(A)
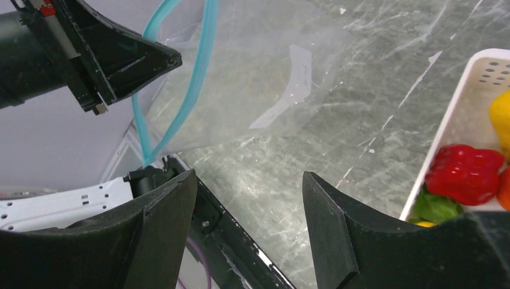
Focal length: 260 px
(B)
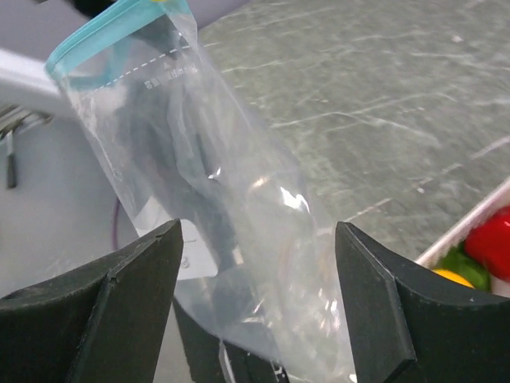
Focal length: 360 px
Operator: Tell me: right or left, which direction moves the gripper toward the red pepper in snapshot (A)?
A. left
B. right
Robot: B
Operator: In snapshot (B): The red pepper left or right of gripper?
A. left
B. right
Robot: B
